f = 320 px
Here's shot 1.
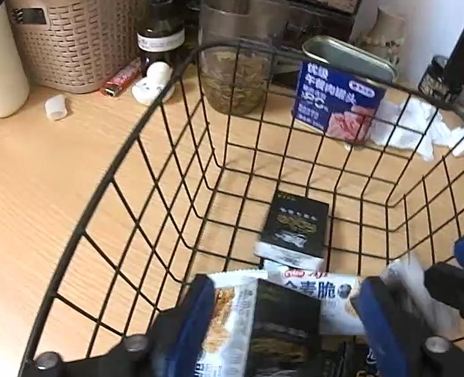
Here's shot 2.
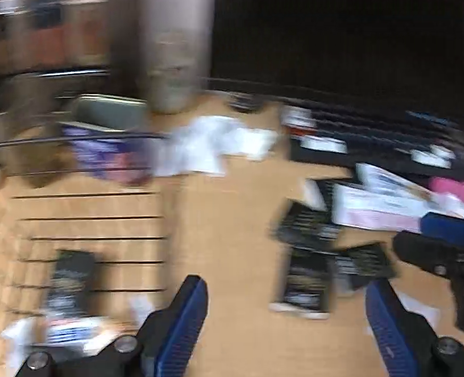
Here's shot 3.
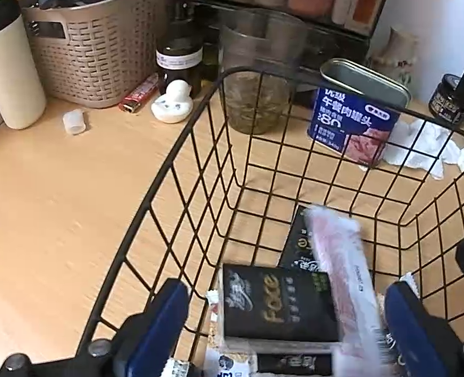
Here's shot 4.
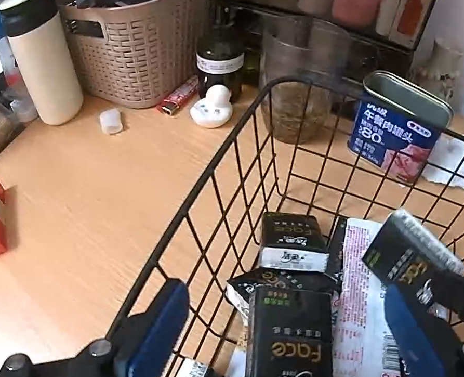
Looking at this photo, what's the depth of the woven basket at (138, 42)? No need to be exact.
30 cm
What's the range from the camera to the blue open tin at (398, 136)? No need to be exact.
27 cm
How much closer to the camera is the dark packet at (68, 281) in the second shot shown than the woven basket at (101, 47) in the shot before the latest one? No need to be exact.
5 cm
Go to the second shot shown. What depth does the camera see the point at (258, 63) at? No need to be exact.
30 cm
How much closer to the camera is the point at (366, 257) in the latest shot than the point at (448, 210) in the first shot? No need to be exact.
8 cm
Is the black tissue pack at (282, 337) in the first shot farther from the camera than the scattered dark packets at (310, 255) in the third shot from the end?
no
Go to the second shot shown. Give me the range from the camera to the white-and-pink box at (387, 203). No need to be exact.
33 cm
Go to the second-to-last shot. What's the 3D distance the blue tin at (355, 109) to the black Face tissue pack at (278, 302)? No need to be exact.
21 cm
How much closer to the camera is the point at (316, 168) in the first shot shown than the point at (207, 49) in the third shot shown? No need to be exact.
5 cm
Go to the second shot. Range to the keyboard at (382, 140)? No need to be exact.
41 cm
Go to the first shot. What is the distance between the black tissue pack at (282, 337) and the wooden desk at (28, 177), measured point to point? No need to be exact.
28 cm
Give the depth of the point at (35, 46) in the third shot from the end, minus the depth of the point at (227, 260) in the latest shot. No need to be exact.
4 cm
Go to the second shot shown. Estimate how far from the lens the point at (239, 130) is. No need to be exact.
42 cm
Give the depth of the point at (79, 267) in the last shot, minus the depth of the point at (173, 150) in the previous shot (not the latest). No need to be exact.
9 cm
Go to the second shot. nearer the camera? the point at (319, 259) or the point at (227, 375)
the point at (227, 375)
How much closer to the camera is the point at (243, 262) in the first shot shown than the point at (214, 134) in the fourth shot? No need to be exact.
11 cm
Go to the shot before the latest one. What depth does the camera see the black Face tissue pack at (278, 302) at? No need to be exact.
15 cm
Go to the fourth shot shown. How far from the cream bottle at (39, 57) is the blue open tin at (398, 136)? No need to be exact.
39 cm
